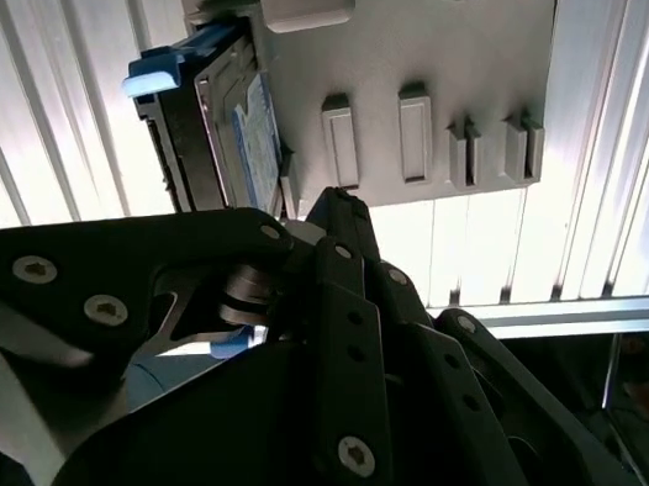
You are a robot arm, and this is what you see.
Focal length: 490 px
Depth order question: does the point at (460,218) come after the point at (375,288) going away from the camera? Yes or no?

yes

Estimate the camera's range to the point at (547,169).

about 33.4 cm

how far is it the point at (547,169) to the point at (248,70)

about 21.3 cm

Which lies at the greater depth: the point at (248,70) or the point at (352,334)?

the point at (248,70)

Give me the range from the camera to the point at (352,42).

about 28.6 cm

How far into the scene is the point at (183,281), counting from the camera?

about 9.5 cm

